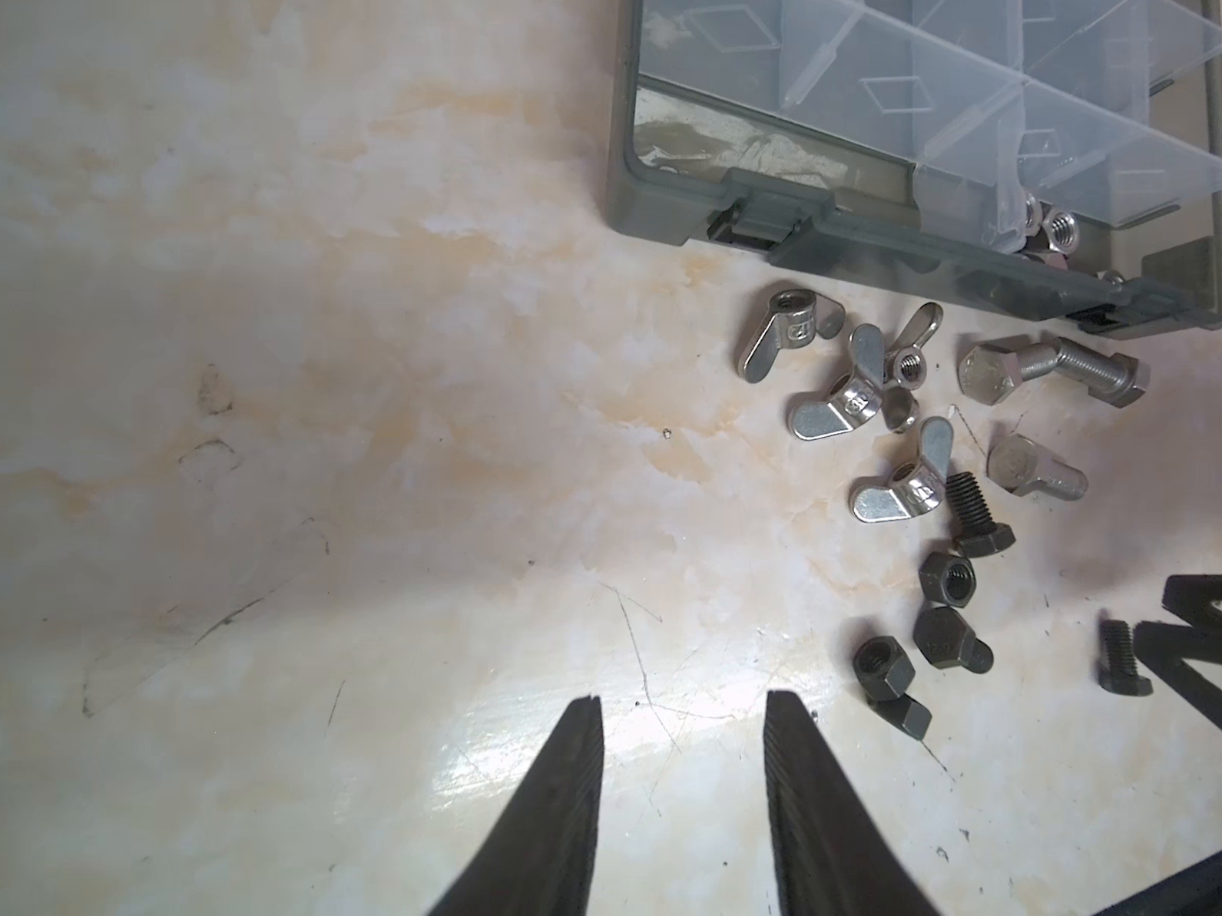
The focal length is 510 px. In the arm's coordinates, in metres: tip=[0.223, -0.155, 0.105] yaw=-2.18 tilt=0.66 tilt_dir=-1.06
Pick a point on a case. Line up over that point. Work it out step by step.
Case: pixel (851, 242)
Where the gripper would land: (592, 622)
Gap right in the picture ≈ 0.083 m
Gap up in the picture ≈ 0.125 m
Picture right, in the arm's axes = (cos(yaw), sin(yaw)) = (cos(-2.18), sin(-2.18)) = (-0.572, -0.820)
Picture up, in the arm's axes = (-sin(yaw), cos(yaw)) = (0.820, -0.572)
Move = gap right × picture right + gap up × picture up = 0.083 × (-0.572, -0.820) + 0.125 × (0.820, -0.572) = (0.055, -0.140) m
New position = tip + move = (0.223, -0.155) + (0.055, -0.140) = (0.278, -0.295) m
Length of the move = √(0.055² + (-0.140)²) = 0.150 m
Lined up before moving (within 0.02 m)? 0.150 ≥ 0.02, so no
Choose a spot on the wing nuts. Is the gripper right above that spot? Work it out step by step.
Wing nuts: pixel (793, 330)
Where the gripper would land: (592, 622)
Gap right in the picture ≈ 0.073 m
Gap up in the picture ≈ 0.101 m
Picture right, in the arm's axes = (cos(yaw), sin(yaw)) = (cos(-2.18), sin(-2.18)) = (-0.572, -0.820)
Picture up, in the arm's axes = (-sin(yaw), cos(yaw)) = (0.820, -0.572)
Move = gap right × picture right + gap up × picture up = 0.073 × (-0.572, -0.820) + 0.101 × (0.820, -0.572) = (0.041, -0.118) m
New position = tip + move = (0.223, -0.155) + (0.041, -0.118) = (0.264, -0.273) m
Length of the move = √(0.041² + (-0.118)²) = 0.125 m
Lined up (within 0.02 m)? 0.125 ≥ 0.02, so no
